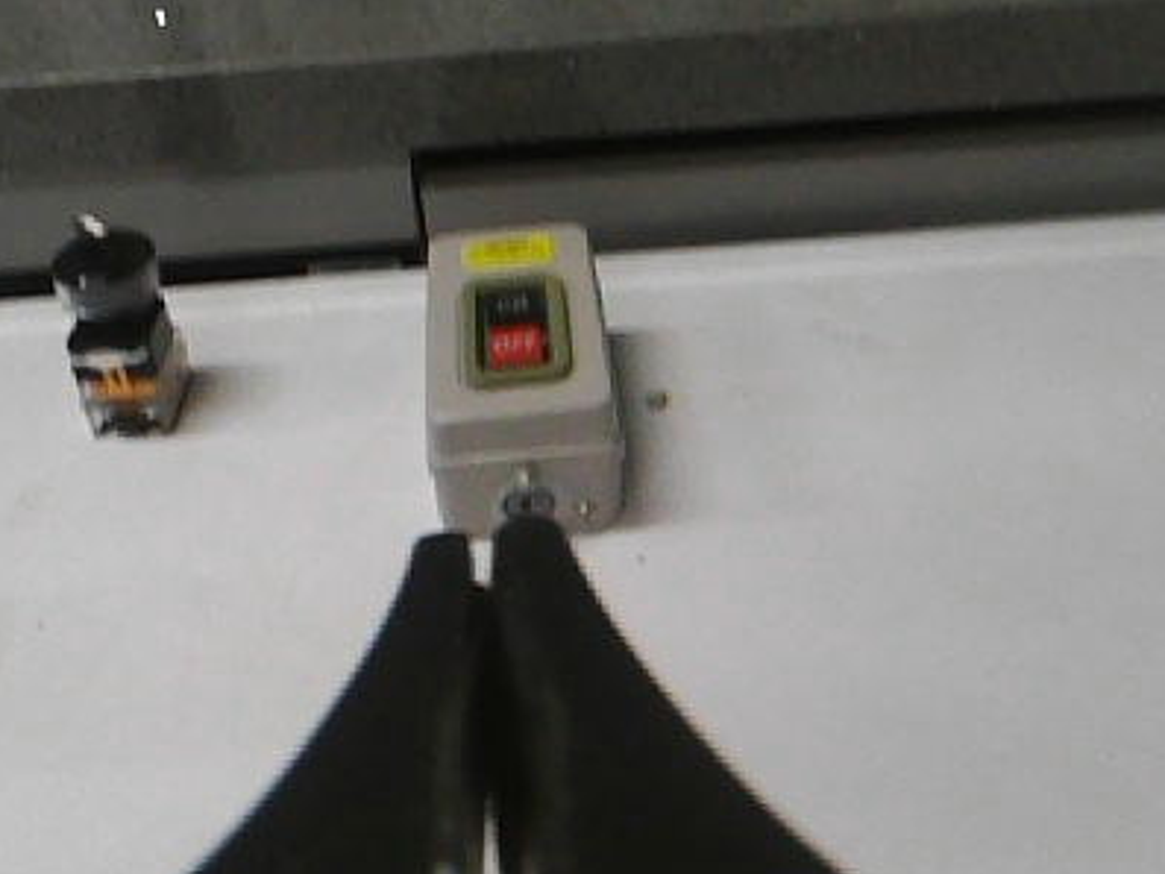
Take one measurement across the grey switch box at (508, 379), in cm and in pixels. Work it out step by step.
Physical size ~ 5.6 cm
Opposite edges: (428, 384), (613, 374)
Size in the image = sqrt((613 - 428)**2 + (384 - 374)**2) = 185 px
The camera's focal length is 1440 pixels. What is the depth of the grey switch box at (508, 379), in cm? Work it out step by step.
Distance = focal length * physical size / size in the image = 1440 * 5.6 / 185 = 43.6 cm
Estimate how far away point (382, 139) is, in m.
0.54
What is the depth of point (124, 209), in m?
0.57
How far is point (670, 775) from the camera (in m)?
0.08
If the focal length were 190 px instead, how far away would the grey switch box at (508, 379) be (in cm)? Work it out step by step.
Distance = focal length * physical size / size in the image = 190 * 5.6 / 185 = 5.8 cm
